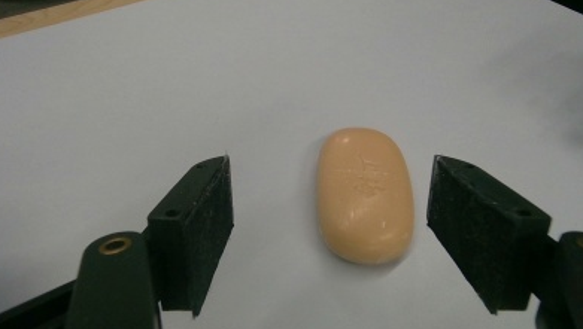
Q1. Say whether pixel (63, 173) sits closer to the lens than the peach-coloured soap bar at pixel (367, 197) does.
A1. no

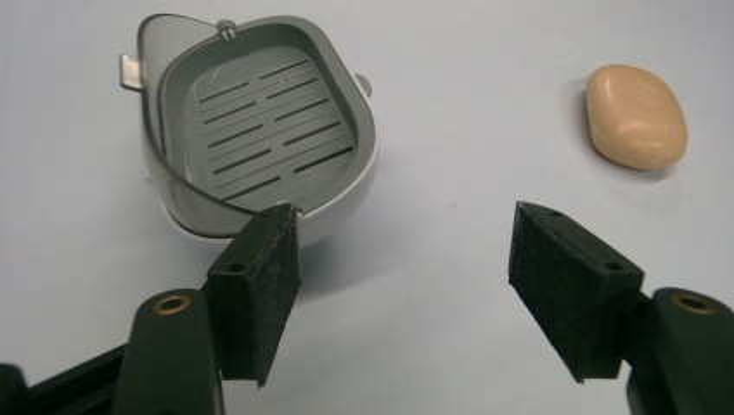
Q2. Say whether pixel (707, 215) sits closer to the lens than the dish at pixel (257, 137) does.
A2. no

